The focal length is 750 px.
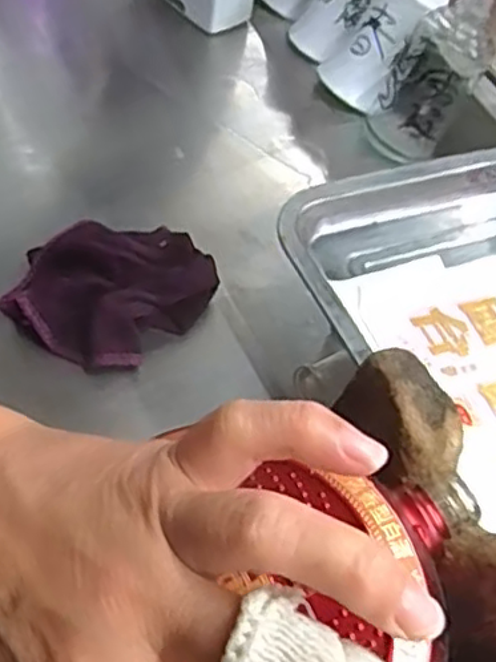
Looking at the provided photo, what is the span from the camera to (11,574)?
183 mm

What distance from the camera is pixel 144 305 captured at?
0.42m

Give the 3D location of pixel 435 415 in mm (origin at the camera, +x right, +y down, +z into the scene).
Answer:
(66, 32, 270)

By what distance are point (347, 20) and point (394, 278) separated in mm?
292

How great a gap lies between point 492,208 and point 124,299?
23.4 cm

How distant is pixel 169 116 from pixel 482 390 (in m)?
0.43

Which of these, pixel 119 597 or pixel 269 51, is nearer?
pixel 119 597

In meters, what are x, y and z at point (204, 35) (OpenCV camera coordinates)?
(-0.040, -0.248, 0.676)

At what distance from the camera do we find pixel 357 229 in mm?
445

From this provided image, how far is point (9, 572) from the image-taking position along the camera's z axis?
0.18 m

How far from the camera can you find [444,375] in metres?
0.39

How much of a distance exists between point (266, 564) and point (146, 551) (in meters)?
0.03

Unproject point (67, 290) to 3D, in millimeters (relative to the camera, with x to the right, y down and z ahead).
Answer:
(-105, -21, 429)

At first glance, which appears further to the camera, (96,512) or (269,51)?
(269,51)

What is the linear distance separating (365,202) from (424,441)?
0.21 m

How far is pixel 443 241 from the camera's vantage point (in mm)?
465

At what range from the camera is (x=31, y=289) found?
43.0 centimetres

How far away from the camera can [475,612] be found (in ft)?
0.81

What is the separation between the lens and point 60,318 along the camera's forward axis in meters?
0.43

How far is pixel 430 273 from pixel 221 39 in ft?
1.12
